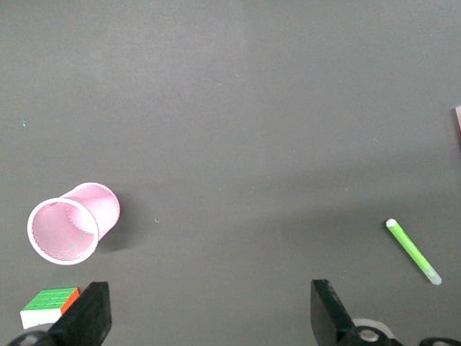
What distance separates the pink cup from the camera, in meters? 0.504
Operator question: is the pink cup on the right of the gripper? Reply YES or NO. NO
